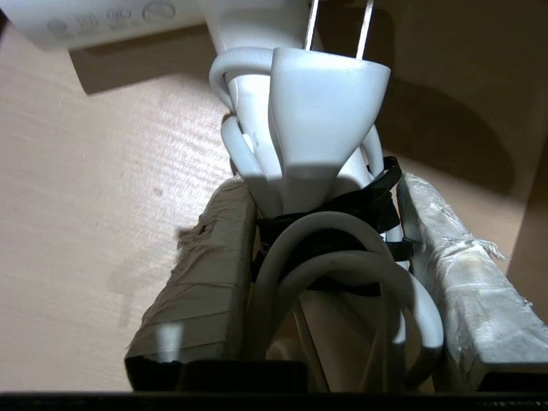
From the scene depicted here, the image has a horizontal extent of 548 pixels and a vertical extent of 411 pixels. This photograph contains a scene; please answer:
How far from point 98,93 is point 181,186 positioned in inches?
5.14

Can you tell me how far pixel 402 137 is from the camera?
396 millimetres

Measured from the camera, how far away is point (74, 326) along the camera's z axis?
389mm

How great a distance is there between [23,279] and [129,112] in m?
0.202

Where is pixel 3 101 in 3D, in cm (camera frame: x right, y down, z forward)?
(-27.5, -10.6, 39.0)

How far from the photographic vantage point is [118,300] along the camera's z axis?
15.51 inches

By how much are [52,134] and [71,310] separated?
0.600 feet

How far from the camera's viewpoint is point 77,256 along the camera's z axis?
0.392 metres

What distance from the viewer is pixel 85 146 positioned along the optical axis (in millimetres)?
396

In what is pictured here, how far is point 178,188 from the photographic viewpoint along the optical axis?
1.327 ft

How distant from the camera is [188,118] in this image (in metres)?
0.408

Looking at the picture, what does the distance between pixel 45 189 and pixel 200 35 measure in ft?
0.752

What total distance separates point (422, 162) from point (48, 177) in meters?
0.395

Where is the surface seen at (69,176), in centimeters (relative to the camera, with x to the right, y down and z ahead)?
(-21.1, -3.0, 39.4)

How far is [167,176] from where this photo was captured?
0.404 m

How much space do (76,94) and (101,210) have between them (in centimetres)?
12.5

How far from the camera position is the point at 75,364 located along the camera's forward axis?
387 millimetres

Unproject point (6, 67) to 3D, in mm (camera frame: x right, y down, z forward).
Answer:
(-273, -142, 391)
